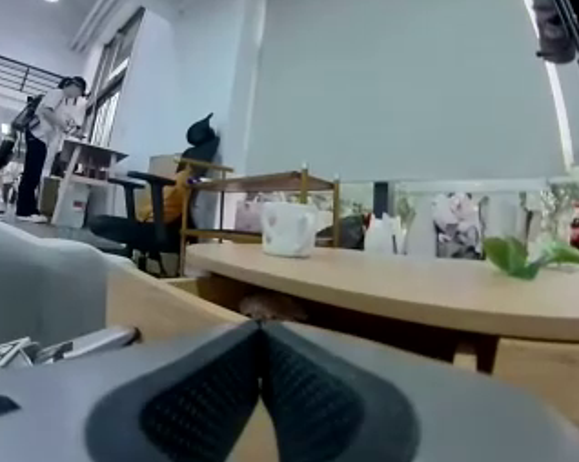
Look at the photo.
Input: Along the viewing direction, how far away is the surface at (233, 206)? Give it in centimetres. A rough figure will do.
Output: ~174 centimetres.
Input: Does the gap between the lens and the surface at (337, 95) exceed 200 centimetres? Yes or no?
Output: No.
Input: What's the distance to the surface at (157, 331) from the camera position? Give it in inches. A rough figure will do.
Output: ~10 inches.
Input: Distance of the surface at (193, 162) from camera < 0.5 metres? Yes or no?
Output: No.
